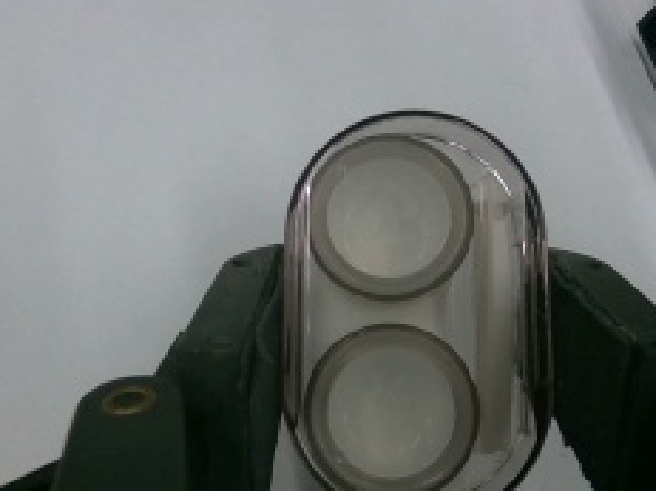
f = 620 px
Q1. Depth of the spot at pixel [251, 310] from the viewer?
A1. It's 7.6 cm away.

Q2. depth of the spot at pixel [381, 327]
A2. 8.1 cm or so.

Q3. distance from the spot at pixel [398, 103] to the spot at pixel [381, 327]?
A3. ~8.7 cm

